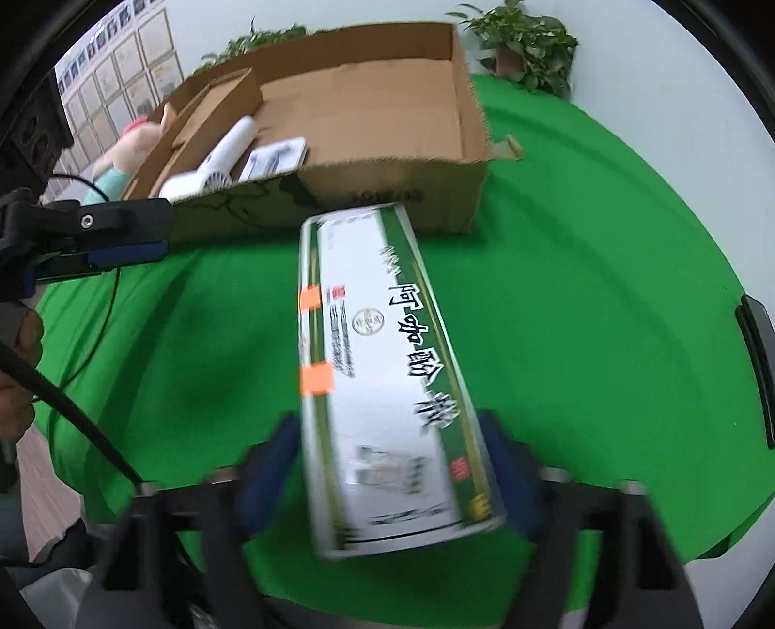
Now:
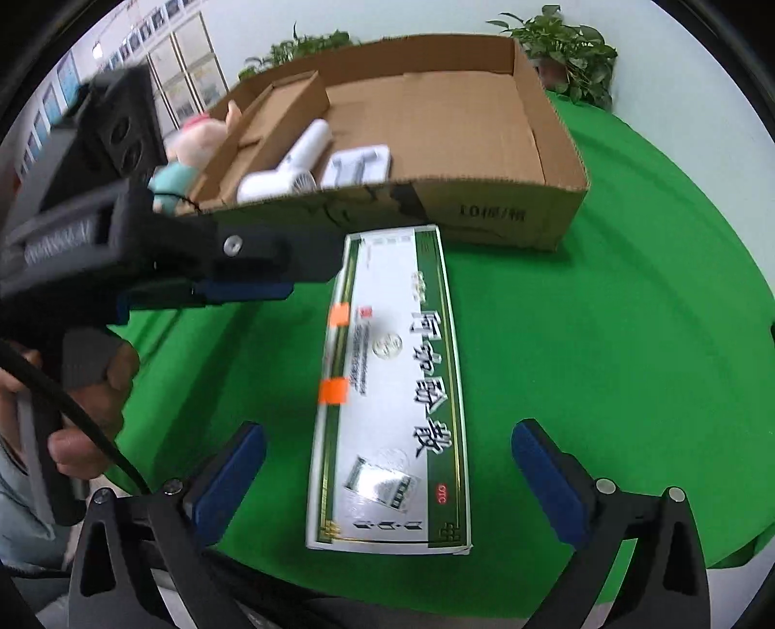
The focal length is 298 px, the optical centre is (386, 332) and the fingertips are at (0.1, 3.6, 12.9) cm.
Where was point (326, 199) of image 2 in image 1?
[227, 196]
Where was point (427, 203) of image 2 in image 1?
[317, 192]
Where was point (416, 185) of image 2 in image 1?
[302, 174]
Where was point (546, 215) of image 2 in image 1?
[445, 193]
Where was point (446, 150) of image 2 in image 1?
[366, 138]
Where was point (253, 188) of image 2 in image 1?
[171, 190]
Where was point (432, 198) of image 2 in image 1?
[320, 187]
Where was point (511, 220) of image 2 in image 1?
[409, 203]
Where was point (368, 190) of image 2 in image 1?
[258, 185]
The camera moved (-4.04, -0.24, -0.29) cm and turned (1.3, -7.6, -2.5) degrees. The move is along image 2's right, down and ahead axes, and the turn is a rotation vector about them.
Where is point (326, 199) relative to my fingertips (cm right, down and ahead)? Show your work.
Match in image 1: (227, 196)
Lens distortion: too large to triangulate
Depth ≈ 20.8 cm
Right of the camera ≈ -4.6 cm
Down from the camera ≈ -10.2 cm
Offset = (right, down, depth) - fingertips = (-4.6, -10.2, 20.8) - (0.1, 3.6, 12.9) = (-4.7, -13.8, 7.9) cm
Would closing now pinch that exact spot? no
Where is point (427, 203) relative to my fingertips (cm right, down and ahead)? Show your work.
Match in image 1: (317, 192)
Lens distortion: too large to triangulate
Depth ≈ 19.4 cm
Right of the camera ≈ 2.9 cm
Down from the camera ≈ -9.0 cm
Offset = (right, down, depth) - fingertips = (2.9, -9.0, 19.4) - (0.1, 3.6, 12.9) = (2.8, -12.6, 6.5) cm
Would closing now pinch that exact spot? no
